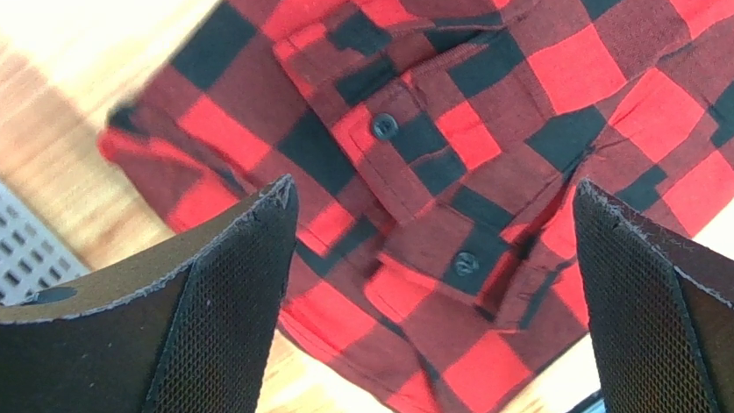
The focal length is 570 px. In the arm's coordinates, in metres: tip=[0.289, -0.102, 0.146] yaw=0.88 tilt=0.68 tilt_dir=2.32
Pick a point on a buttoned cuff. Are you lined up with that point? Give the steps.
Buttoned cuff: pixel (422, 159)
Going straight down, the gripper lands at: (408, 110)
Gap right in the picture ≈ 0.007 m
Gap up in the picture ≈ -0.026 m
Picture right, in the arm's axes = (cos(yaw), sin(yaw)) = (cos(0.88), sin(0.88)) = (0.637, 0.771)
Picture up, in the arm's axes = (-sin(yaw), cos(yaw)) = (-0.771, 0.637)
Move = gap right × picture right + gap up × picture up = 0.007 × (0.637, 0.771) + (-0.026) × (-0.771, 0.637) = (0.025, -0.011) m
Goal = tip + move = (0.289, -0.102) + (0.025, -0.011) = (0.314, -0.113) m
Distance to move = √(0.025² + (-0.011)²) = 0.027 m
Lined up (within 0.02 m)? 0.027 ≥ 0.02, so no
